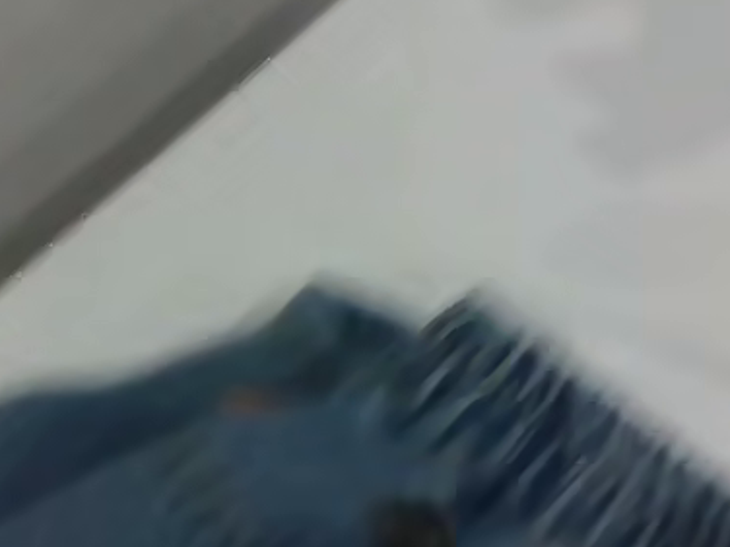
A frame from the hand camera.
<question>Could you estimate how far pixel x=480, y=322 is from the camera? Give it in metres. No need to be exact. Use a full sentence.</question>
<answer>The estimated depth of pixel x=480, y=322 from the camera is 0.40 metres.</answer>
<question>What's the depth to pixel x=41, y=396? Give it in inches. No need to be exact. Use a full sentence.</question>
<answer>Looking through the camera, pixel x=41, y=396 is about 14 inches away.</answer>
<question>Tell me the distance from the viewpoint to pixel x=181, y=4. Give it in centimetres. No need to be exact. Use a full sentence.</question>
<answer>The camera is separated from pixel x=181, y=4 by 54 centimetres.</answer>
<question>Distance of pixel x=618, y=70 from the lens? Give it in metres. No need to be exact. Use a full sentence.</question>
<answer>The z-distance from the camera to pixel x=618, y=70 is 0.47 metres.</answer>
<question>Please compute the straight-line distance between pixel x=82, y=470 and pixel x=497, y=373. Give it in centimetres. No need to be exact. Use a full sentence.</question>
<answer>The distance separating pixel x=82, y=470 and pixel x=497, y=373 is roughly 14 centimetres.</answer>
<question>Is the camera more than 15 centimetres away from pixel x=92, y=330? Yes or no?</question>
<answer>yes</answer>
